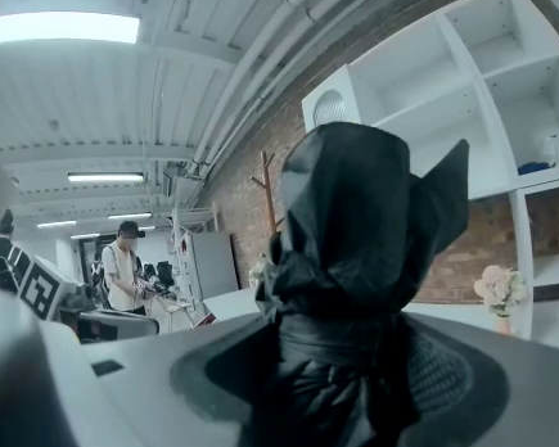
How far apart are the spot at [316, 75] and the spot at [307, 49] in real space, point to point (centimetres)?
Straight line: 19.6 centimetres.
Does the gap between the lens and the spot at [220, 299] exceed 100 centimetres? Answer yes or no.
Yes
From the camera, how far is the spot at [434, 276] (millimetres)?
Approximately 673 millimetres.
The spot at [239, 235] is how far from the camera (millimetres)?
I'd estimate 2536 millimetres.
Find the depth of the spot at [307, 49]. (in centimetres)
107.9 centimetres from the camera.
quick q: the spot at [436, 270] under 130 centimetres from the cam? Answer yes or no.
Yes
